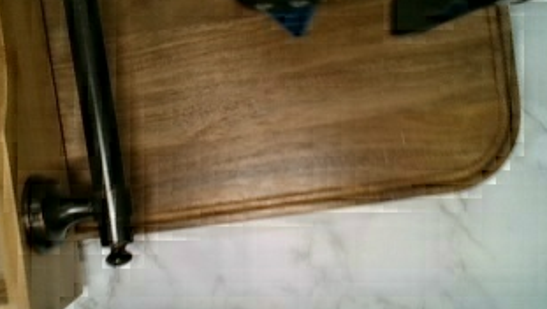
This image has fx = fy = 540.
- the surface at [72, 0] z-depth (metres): 0.340
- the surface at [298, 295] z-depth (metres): 0.427
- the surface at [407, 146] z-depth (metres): 0.411
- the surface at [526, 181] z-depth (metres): 0.420
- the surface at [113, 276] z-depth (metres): 0.427
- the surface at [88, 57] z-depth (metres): 0.340
